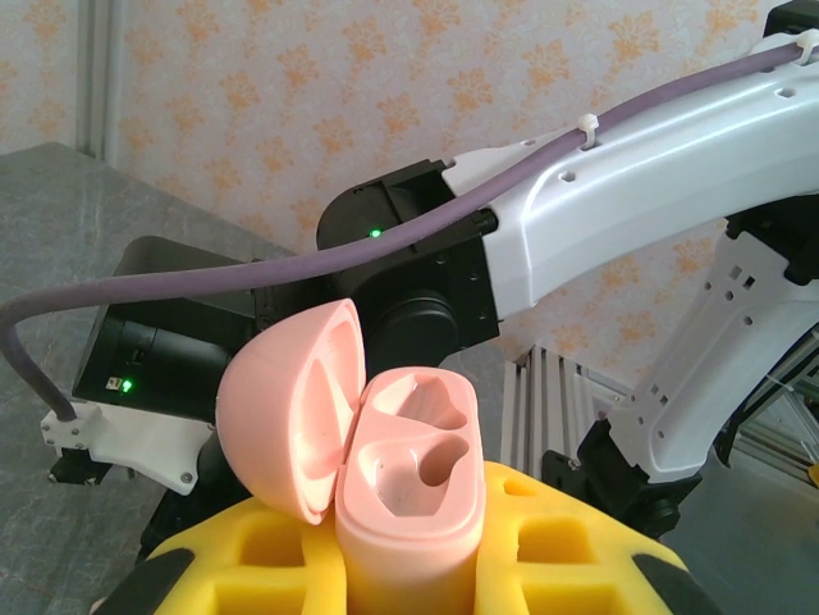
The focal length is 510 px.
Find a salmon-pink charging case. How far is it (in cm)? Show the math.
Position in the image: (390, 449)
Opposite edges: (266, 331), (472, 565)
Apparent span = sqrt((472 - 266)^2 + (565 - 331)^2) = 312 px
True span: about 4.1 cm
Distance from the camera = focal length * true span / apparent span = 510 * 4.1 / 312 = 6.7 cm
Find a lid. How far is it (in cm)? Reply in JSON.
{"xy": [291, 387], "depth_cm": 6.1}
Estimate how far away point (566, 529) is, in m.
0.068
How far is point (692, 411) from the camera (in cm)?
35.6
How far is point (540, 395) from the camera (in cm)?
66.9
